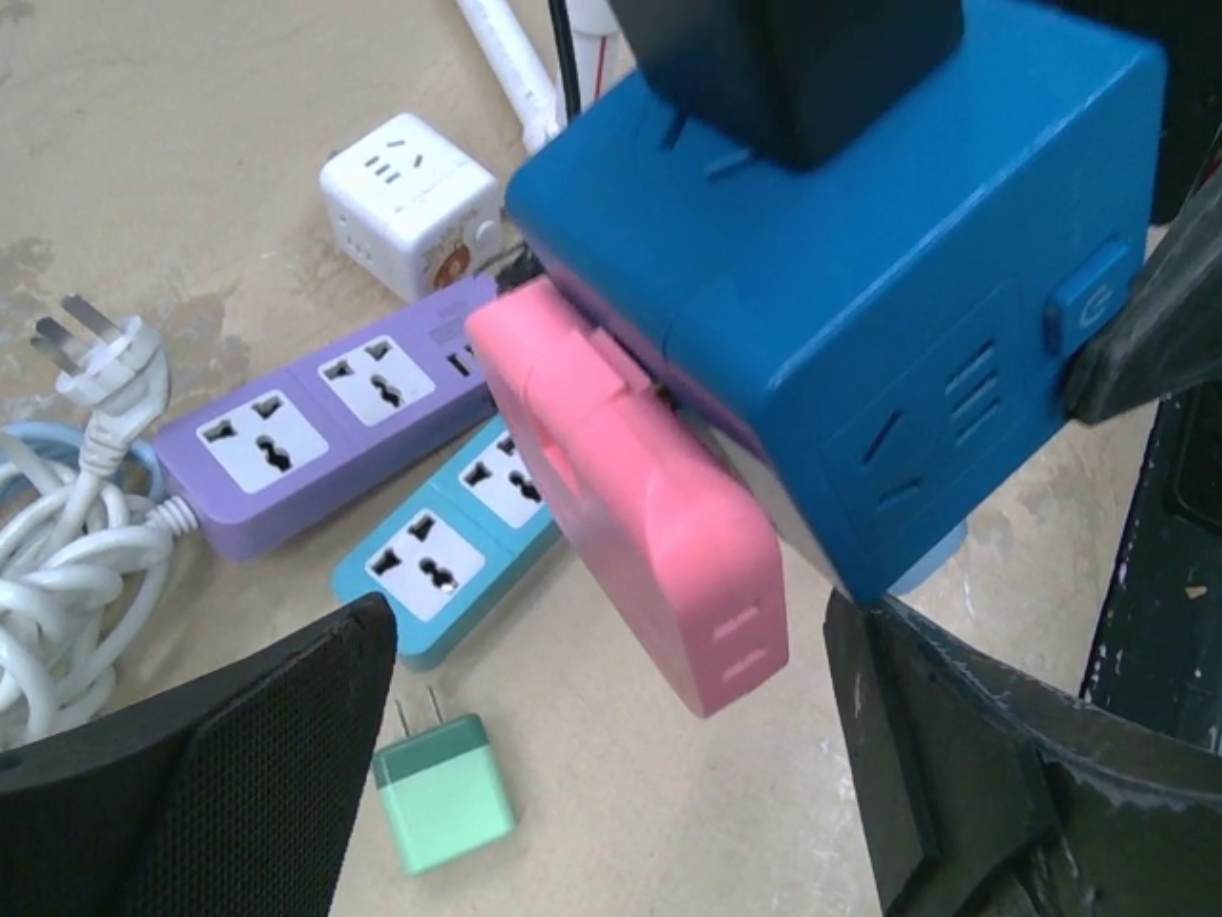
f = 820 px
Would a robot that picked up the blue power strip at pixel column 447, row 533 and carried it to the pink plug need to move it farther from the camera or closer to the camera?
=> Closer.
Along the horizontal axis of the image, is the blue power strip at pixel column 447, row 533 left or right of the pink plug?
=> Left.
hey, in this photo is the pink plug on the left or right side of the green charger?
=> Right.
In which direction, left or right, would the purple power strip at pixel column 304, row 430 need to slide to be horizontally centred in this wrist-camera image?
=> Right.
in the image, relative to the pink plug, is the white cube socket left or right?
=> Left.
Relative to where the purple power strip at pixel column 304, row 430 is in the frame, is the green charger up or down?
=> Down.
